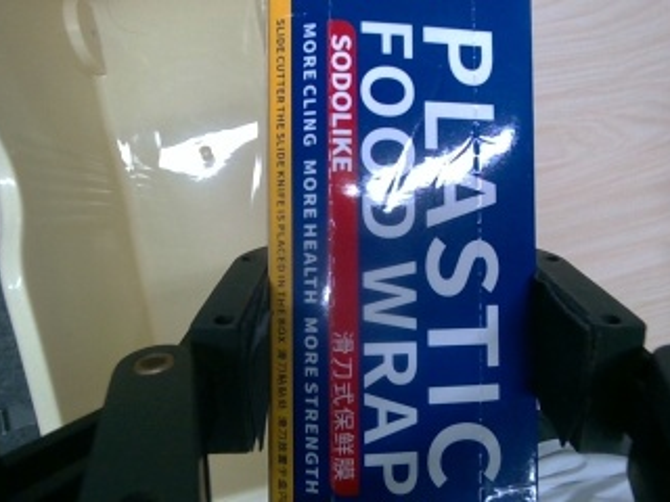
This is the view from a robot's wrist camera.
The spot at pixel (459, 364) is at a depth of 9 cm.
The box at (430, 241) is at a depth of 9 cm.
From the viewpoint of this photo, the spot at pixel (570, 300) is 8 cm away.
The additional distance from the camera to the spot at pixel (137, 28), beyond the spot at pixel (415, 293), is 26 cm.
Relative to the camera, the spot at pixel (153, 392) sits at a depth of 6 cm.
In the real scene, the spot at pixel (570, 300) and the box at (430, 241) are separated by 3 cm, point to point.
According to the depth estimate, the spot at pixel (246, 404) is 7 cm from the camera.
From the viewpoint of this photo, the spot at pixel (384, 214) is 9 cm away.
